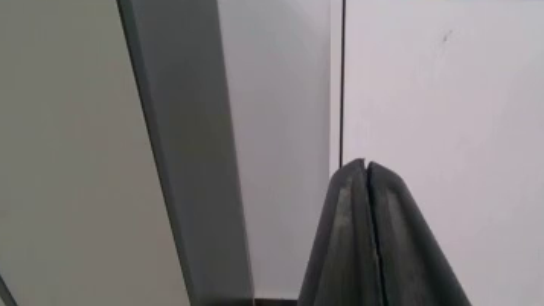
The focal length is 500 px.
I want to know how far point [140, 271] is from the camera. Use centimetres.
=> about 62.5 centimetres
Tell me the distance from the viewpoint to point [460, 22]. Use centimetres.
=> about 40.5 centimetres
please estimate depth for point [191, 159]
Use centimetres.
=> about 60.8 centimetres
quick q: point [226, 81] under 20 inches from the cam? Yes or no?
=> no
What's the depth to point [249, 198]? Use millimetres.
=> about 896 millimetres
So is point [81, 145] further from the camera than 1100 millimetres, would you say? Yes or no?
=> no
